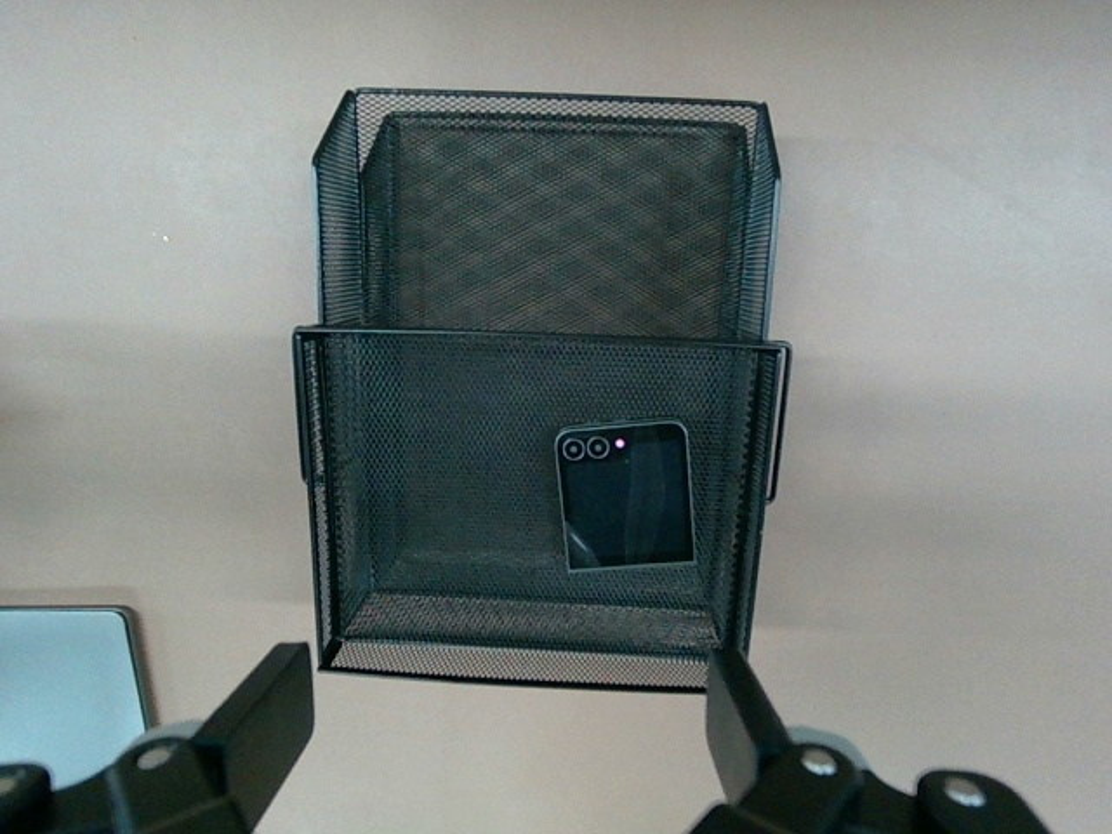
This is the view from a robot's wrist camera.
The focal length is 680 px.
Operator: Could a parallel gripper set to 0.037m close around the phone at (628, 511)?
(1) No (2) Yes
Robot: 1
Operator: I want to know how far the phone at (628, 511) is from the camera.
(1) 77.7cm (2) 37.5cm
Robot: 2
